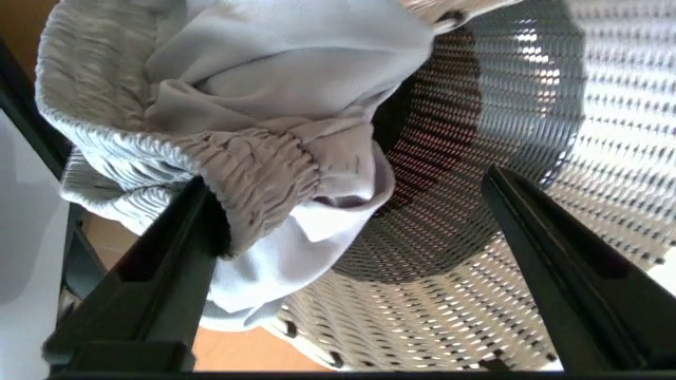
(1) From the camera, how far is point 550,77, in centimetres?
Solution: 48 cm
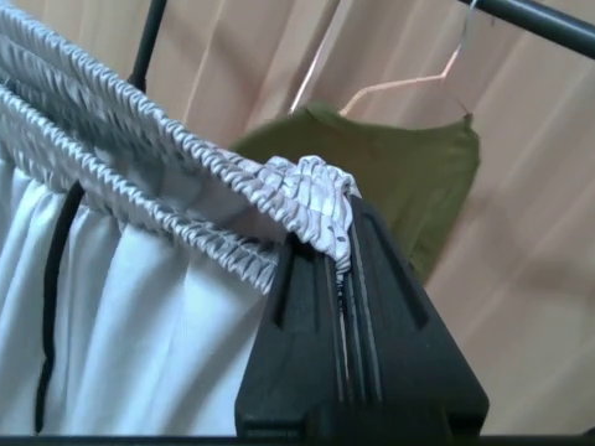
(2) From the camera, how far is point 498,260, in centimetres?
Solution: 64 cm
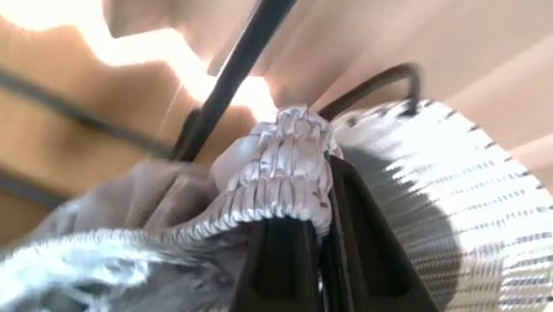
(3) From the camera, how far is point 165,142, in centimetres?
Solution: 78 cm
